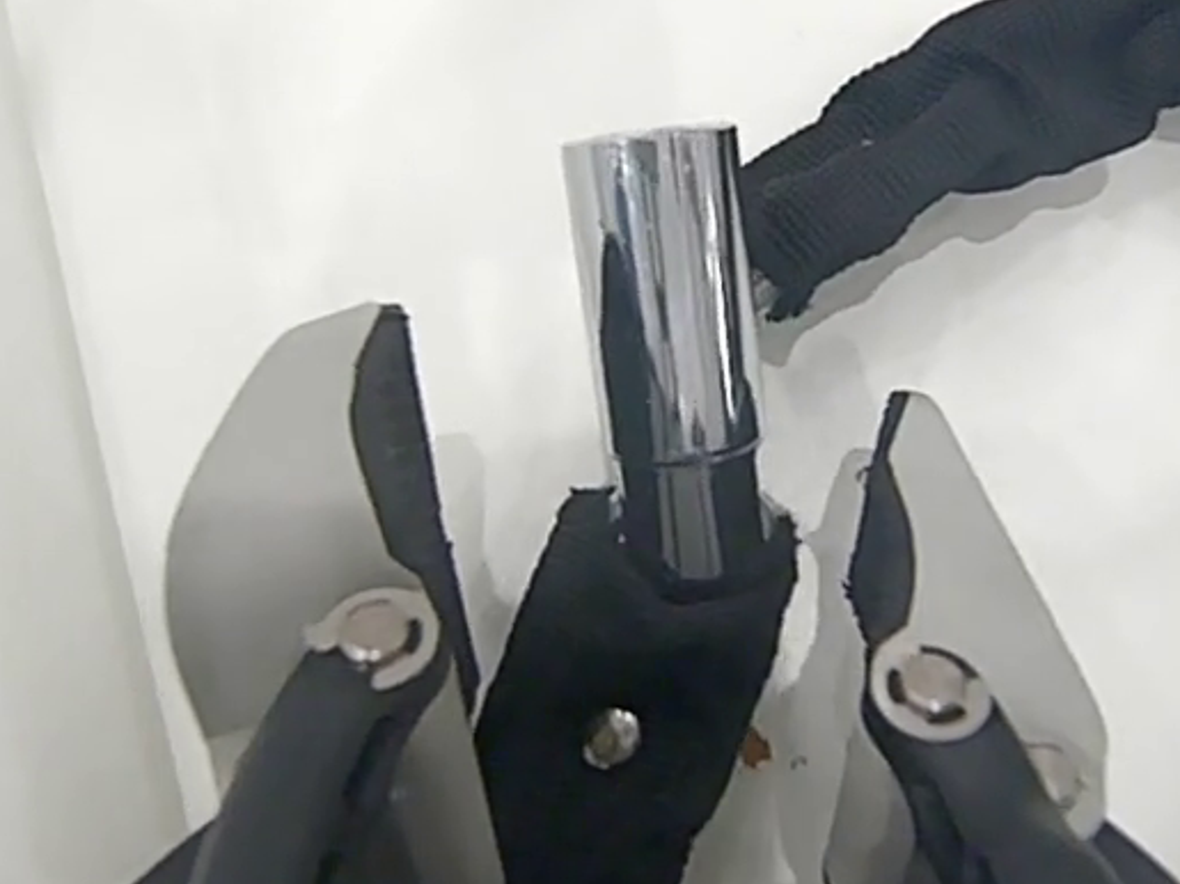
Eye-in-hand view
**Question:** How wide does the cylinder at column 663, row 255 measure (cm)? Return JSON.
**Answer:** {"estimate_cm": 1.8}

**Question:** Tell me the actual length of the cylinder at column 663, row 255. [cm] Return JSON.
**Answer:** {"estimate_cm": 4.9}

